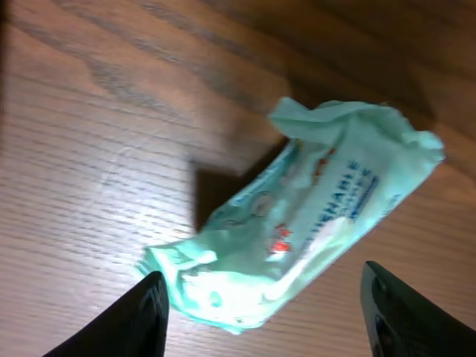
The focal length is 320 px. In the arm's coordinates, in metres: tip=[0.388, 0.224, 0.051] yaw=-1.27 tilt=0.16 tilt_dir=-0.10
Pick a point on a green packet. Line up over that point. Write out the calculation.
Green packet: pixel (355, 160)
Going straight down, the gripper lands at: (251, 264)
Error right in the picture ~ 0.032 m
Error up in the picture ~ 0.037 m
Picture right, in the arm's axes = (cos(yaw), sin(yaw)) = (cos(-1.27), sin(-1.27)) = (0.296, -0.955)
Picture up, in the arm's axes = (-sin(yaw), cos(yaw)) = (0.955, 0.296)
Move = error right * picture right + error up * picture up = 0.032 * (0.296, -0.955) + 0.037 * (0.955, 0.296) = (0.045, -0.020) m
New position = tip + move = (0.388, 0.224) + (0.045, -0.020) = (0.433, 0.204) m
Distance to move = sqrt(0.045**2 + (-0.020)**2) = 0.049 m
Already lined up (within 0.02 m)? 0.049 >= 0.02, so no
